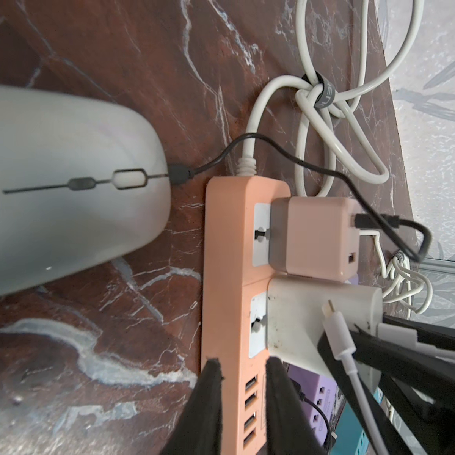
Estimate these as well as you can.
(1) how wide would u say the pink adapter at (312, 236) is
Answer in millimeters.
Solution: around 48 mm
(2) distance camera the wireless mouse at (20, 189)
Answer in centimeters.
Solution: around 7.4 cm
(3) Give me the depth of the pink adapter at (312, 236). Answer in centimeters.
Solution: around 13.4 cm
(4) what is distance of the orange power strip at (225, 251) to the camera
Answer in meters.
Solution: around 0.143 m
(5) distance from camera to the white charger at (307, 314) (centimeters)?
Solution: around 14.1 cm
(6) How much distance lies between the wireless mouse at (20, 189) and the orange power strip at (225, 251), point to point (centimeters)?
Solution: around 9.1 cm
